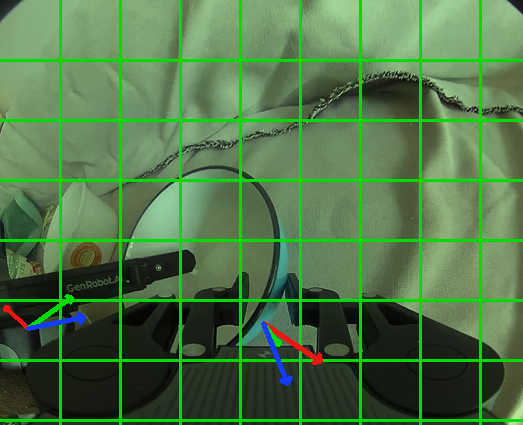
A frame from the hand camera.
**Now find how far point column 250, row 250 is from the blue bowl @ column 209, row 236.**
~0.036 m

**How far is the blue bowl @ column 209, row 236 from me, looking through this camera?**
0.166 m, roughly.

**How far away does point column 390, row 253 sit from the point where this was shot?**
Around 0.168 m.

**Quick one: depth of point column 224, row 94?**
Somewhere near 0.255 m.

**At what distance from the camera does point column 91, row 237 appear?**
Approximately 0.250 m.

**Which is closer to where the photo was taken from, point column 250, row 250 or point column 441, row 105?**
Point column 250, row 250 is nearer the lens.

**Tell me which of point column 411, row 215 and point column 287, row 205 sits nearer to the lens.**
It looks like point column 411, row 215 is nearer.

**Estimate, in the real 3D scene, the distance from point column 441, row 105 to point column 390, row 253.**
That's roughly 0.181 m.

